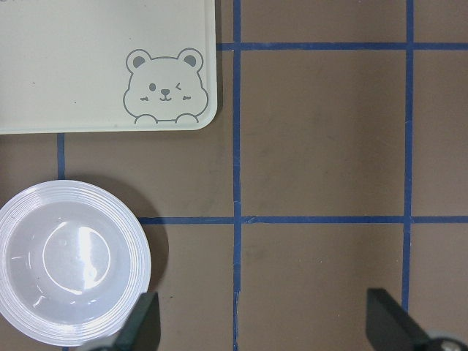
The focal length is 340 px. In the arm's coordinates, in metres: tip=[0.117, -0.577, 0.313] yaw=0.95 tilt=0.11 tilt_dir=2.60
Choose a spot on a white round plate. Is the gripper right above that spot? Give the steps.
White round plate: pixel (75, 263)
Spot straight below the gripper: (247, 219)
Error right in the image: about -0.242 m
Error up in the image: about -0.056 m
Image right, in the arm's axes = (cos(yaw), sin(yaw)) = (cos(0.95), sin(0.95)) = (0.582, 0.813)
Image up, in the arm's axes = (-sin(yaw), cos(yaw)) = (-0.813, 0.582)
Move = error right * image right + error up * image up = -0.242 * (0.582, 0.813) + (-0.056) * (-0.813, 0.582) = (-0.095, -0.229) m
Target = tip + move = (0.117, -0.577) + (-0.095, -0.229) = (0.022, -0.806) m
Distance to move = sqrt((-0.095)^2 + (-0.229)^2) = 0.248 m
Lined up (within 0.02 m)? 0.248 >= 0.02, so no
